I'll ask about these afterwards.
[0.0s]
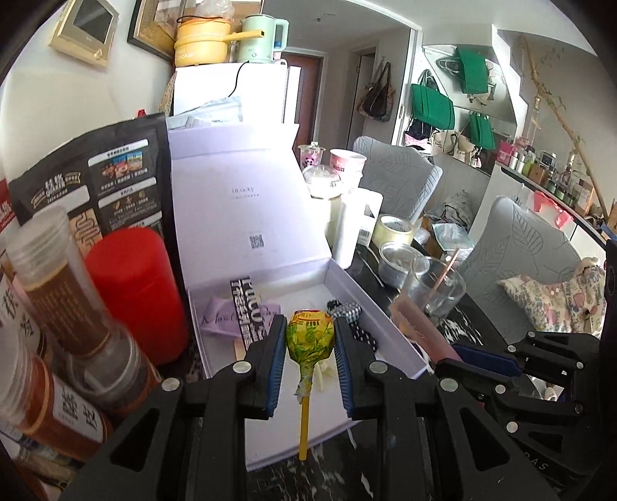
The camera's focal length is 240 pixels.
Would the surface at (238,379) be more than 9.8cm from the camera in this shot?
Nope.
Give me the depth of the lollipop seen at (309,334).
10.3cm.
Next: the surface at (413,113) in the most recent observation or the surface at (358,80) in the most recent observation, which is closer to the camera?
The surface at (413,113) in the most recent observation.
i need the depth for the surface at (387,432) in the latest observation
4.9cm.
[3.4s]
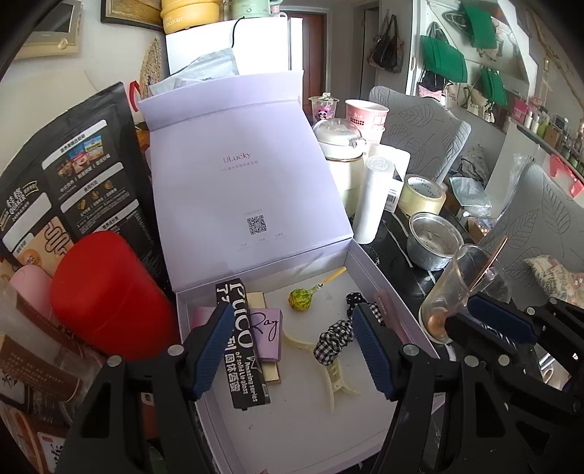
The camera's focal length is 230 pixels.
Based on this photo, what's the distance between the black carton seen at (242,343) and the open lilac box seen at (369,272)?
16.7cm.
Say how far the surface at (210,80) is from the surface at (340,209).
23.9cm.
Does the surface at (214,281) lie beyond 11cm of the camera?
Yep.
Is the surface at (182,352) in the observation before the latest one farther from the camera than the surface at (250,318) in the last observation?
Yep.
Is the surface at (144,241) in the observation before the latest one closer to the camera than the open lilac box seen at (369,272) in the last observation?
Yep.
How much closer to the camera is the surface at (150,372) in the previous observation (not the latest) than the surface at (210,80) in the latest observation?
3.9cm.
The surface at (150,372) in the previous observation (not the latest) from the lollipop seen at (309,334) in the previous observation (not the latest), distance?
18.2cm.
